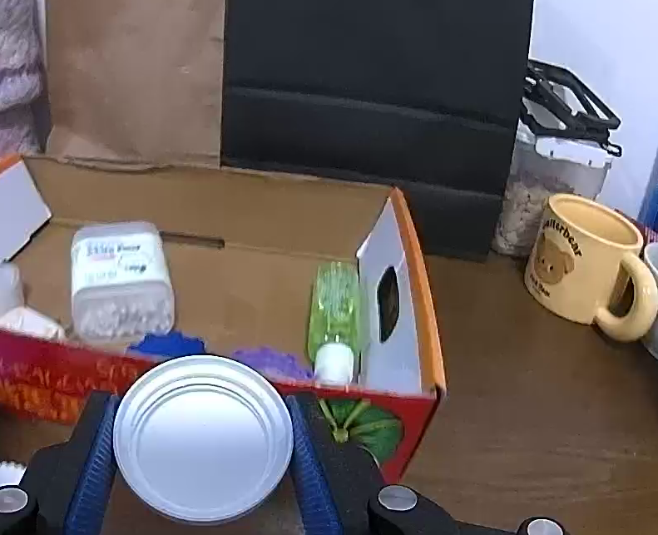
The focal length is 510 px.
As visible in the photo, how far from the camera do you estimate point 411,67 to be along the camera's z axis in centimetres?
38.7

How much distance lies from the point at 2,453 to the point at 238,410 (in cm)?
18.2

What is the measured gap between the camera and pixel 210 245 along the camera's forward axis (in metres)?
0.413

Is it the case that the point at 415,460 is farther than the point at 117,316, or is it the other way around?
the point at 117,316

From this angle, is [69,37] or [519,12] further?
[69,37]

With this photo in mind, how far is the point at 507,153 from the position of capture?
41.3cm

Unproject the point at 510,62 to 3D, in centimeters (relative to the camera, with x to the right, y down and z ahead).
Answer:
(15.5, -16.1, 37.6)

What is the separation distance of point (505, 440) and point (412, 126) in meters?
0.254

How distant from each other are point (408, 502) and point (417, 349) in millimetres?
163

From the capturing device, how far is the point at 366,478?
8.6 cm

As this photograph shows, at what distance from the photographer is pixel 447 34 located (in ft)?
1.218

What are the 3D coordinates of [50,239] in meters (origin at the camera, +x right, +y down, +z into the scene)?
(-0.233, -0.025, 0.385)

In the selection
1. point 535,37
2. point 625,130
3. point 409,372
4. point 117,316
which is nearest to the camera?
point 409,372

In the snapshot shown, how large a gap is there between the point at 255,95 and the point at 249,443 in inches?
13.74

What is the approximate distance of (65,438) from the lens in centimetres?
22.5

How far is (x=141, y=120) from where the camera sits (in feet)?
1.459

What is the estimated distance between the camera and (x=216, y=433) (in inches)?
4.16

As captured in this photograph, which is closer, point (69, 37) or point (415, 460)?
point (415, 460)

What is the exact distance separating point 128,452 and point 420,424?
14.0cm

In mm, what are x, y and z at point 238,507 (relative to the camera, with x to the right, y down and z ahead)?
(-17, 50, 98)

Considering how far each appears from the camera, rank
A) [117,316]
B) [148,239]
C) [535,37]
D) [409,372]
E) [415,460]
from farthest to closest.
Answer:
[535,37] > [148,239] > [117,316] > [415,460] > [409,372]

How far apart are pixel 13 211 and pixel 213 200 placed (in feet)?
0.550

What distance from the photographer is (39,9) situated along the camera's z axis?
445 mm
